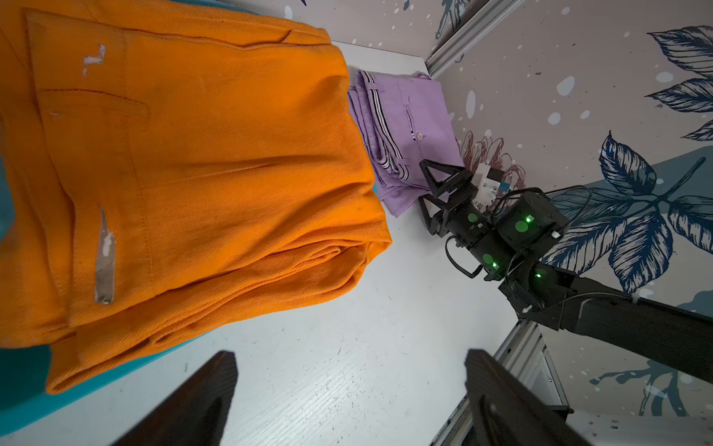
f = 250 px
- the move, not forward, that aims the claw at the cloth near (199, 209)? Tell me briefly.
- Go 4.9 inches left and 0.1 inches up.
- how far in front of the tool tip is the cloth near (199, 209), along the approach
Tell me briefly.
- 4.8 inches in the pointing direction.
